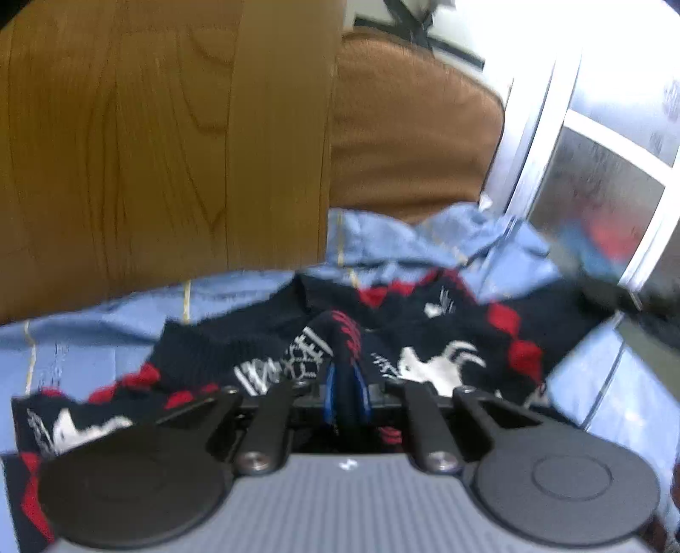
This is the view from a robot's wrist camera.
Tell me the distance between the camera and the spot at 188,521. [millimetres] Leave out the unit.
38
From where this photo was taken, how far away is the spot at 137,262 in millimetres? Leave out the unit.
214
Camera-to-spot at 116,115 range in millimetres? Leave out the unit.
144
